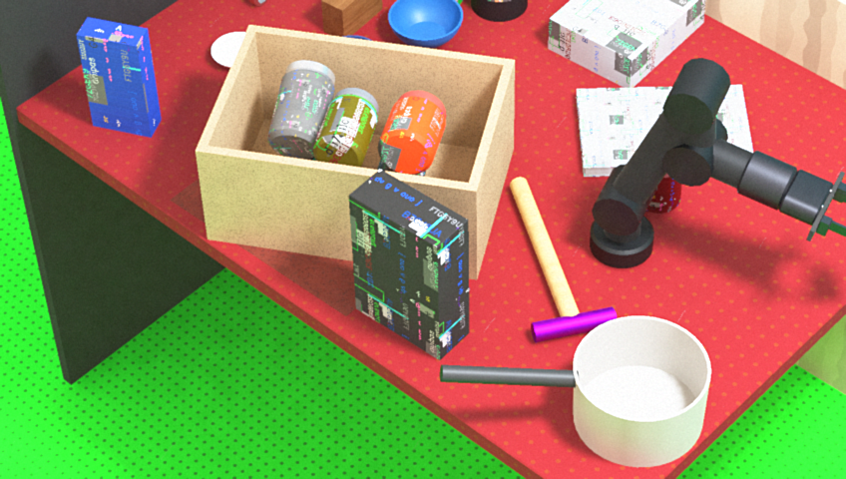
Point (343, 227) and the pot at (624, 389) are 0.44 meters apart.
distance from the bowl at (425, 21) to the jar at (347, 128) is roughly 0.45 meters
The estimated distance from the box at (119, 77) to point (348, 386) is 0.79 meters.
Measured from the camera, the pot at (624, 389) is 2.74 meters away.
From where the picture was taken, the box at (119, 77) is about 3.02 meters away.
